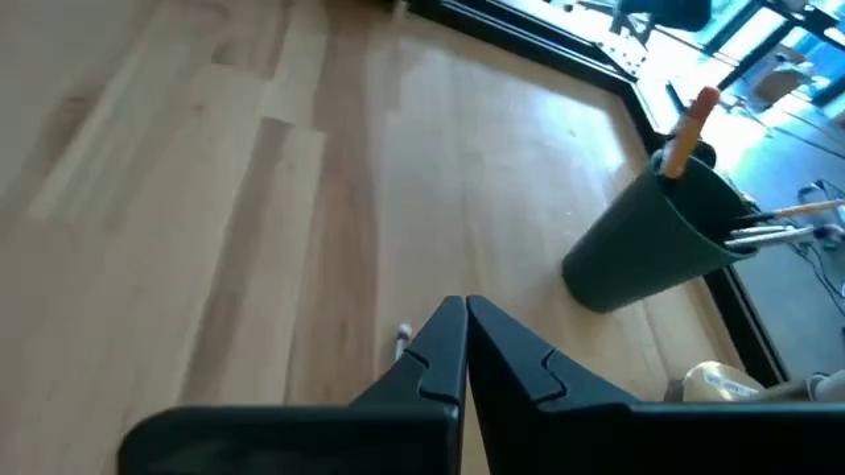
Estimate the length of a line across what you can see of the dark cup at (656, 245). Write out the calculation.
Actual size ≈ 6.8 cm
Edge pixels: (632, 184), (672, 285)
Size in the image = sqrt((672 - 632)^2 + (285 - 184)^2) = 109 px
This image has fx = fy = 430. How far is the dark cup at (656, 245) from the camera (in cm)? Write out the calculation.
Depth = focal length * actual size / size in the image = 430 * 6.8 / 109 = 26.8 cm
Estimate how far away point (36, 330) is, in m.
0.180
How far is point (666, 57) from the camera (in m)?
3.344
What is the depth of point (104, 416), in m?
0.173
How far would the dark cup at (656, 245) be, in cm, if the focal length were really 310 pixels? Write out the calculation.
Depth = focal length * actual size / size in the image = 310 * 6.8 / 109 = 19.3 cm
